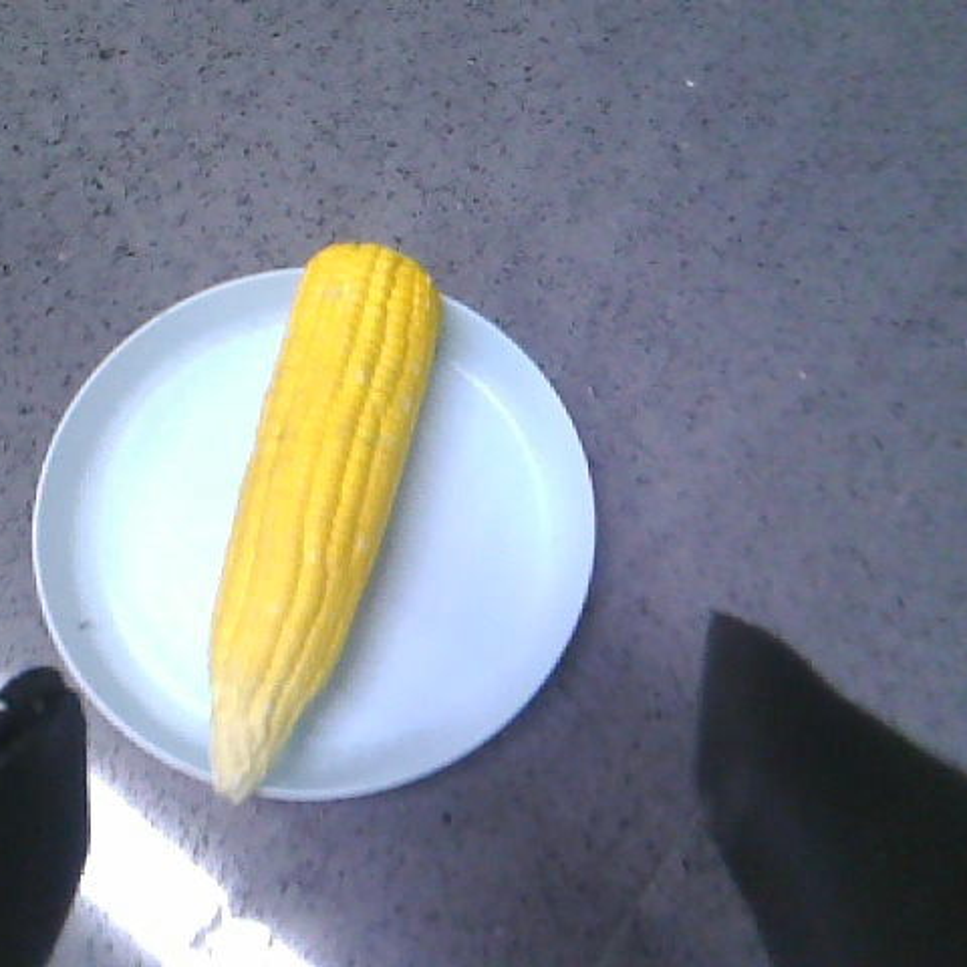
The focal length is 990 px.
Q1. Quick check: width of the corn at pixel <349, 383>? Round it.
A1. 0.05 meters

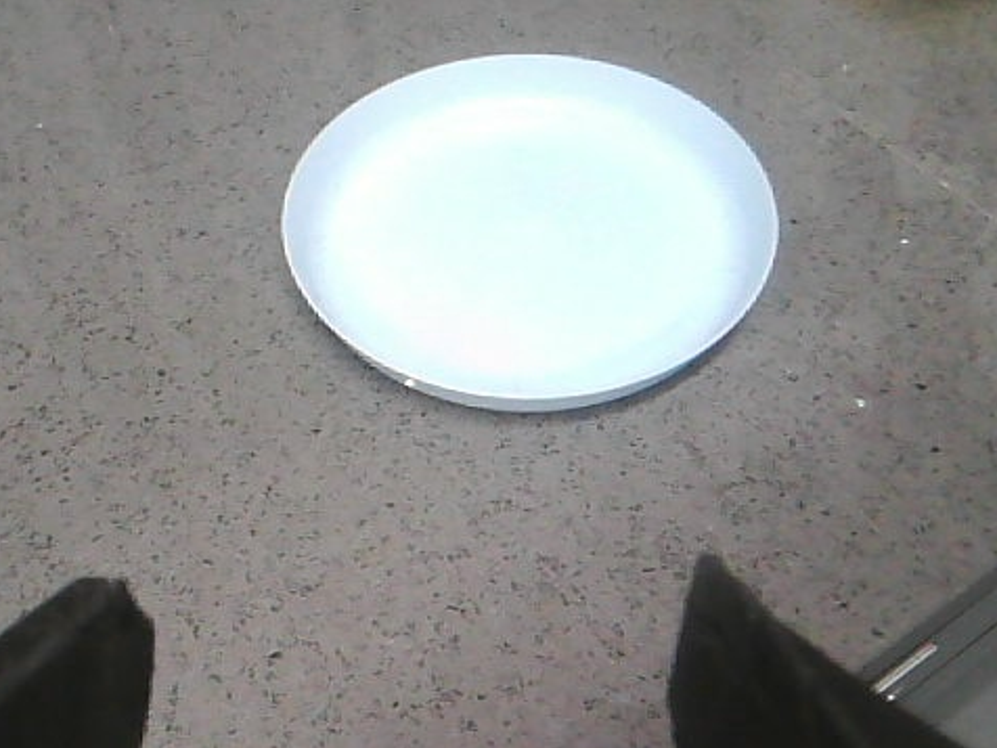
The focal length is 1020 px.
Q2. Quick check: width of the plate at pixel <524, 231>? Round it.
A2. 0.18 meters

